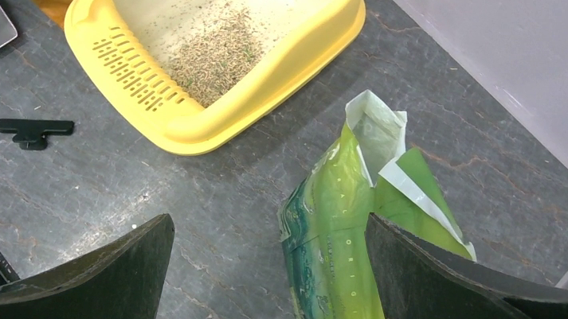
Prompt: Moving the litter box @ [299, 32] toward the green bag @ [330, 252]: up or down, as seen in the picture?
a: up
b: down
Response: b

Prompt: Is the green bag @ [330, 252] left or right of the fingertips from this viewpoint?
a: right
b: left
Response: a

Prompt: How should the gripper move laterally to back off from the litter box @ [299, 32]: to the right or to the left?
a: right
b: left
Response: b

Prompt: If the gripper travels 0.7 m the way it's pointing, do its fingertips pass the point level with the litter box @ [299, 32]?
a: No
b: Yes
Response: b

